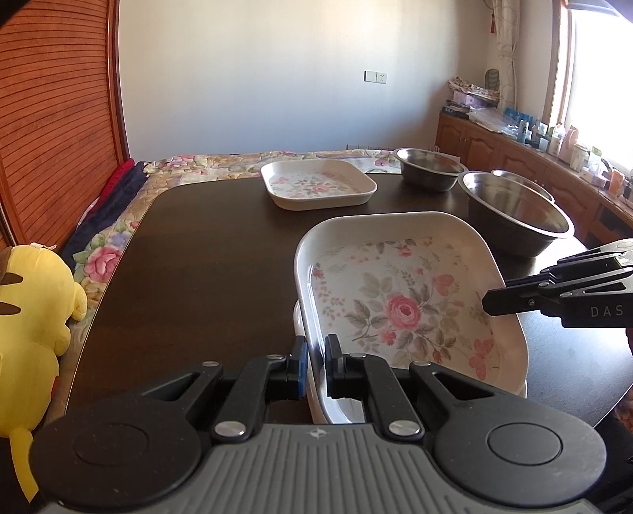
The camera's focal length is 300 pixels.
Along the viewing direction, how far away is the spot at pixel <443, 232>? 20.9 centimeters
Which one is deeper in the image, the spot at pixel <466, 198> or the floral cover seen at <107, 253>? the floral cover seen at <107, 253>
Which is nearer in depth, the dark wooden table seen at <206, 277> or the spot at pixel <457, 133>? the dark wooden table seen at <206, 277>
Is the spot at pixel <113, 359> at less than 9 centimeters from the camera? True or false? false
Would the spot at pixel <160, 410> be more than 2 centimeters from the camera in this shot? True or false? true
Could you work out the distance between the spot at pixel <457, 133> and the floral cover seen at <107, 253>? 217.5 centimeters
